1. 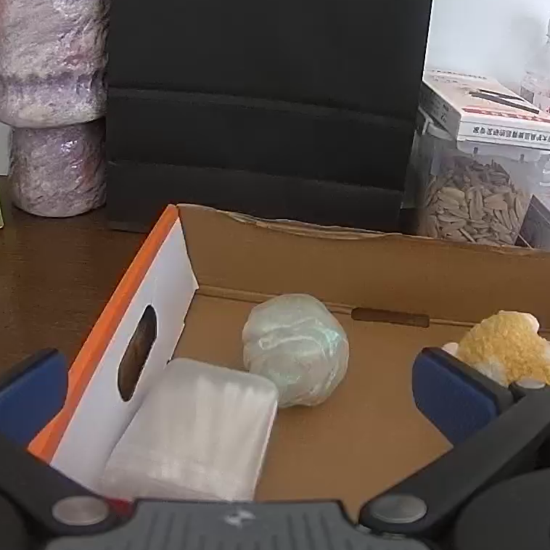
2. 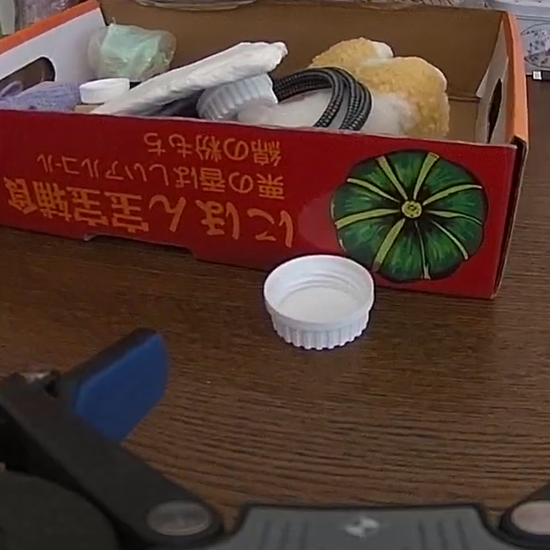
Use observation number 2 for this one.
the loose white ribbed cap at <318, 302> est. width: 41 mm
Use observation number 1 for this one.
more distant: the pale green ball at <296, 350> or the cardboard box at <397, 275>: the cardboard box
